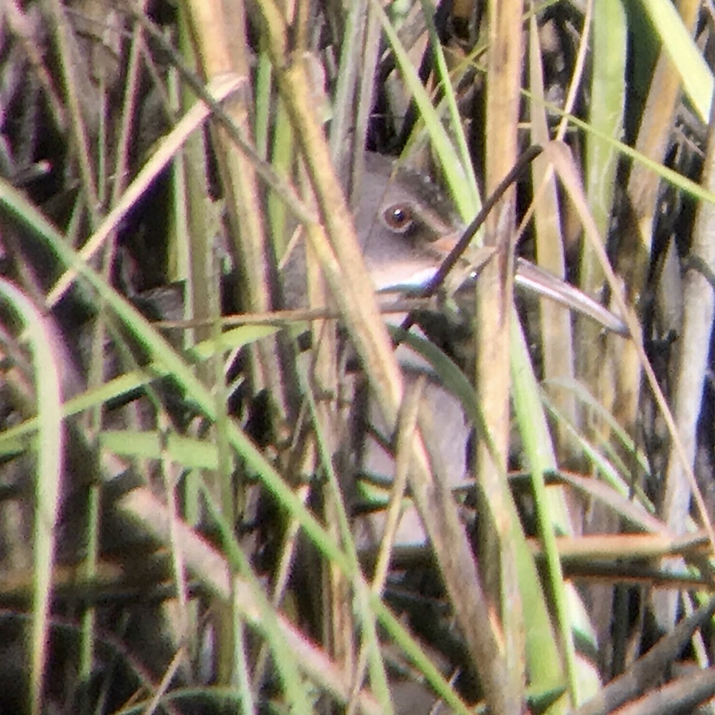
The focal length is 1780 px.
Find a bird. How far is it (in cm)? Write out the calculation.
Location: (409, 266)
Opposite edges: (414, 171), (423, 543)
Span in the image = sqrt((423 - 414)^2 + (543 - 171)^2) = 372 px
True span ≈ 11.3 cm
Depth = focal length * true span / span in the image = 1780 * 11.3 / 372 = 54.1 cm
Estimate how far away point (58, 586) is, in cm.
40.6
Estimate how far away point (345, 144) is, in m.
0.443
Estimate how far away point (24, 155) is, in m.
0.506
